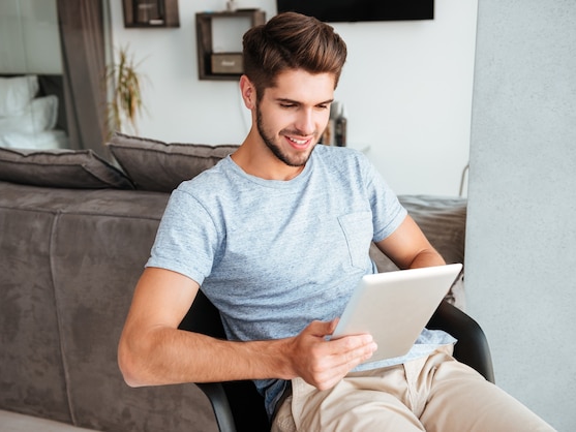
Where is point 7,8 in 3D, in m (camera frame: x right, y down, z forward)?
(-1.96, -1.45, 4.89)

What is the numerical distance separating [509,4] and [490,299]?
0.73 meters

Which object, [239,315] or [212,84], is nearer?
[239,315]

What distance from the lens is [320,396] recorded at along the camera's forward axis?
4.23 feet

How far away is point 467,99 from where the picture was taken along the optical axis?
477 centimetres

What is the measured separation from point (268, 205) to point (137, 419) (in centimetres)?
114

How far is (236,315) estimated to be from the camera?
1.39 m

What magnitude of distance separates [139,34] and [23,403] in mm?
4003

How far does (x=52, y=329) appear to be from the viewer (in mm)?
2215

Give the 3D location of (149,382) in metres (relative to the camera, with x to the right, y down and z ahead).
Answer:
(-0.23, 0.28, 1.18)

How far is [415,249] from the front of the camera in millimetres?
1547

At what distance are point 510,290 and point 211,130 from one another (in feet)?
13.6

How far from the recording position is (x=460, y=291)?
1.79m

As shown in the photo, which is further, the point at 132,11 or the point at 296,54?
the point at 132,11

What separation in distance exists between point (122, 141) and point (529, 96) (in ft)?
3.85

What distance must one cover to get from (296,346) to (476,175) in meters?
0.82

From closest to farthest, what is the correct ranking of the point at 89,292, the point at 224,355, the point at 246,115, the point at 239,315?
the point at 224,355 < the point at 239,315 < the point at 89,292 < the point at 246,115

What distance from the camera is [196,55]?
5490 mm

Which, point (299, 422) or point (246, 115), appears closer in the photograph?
point (299, 422)

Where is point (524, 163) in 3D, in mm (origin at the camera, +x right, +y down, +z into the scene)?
(574, -127, 1689)

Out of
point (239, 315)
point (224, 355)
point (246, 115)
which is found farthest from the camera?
point (246, 115)

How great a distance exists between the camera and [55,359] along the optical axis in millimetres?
2246

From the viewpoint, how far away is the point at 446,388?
52.1 inches
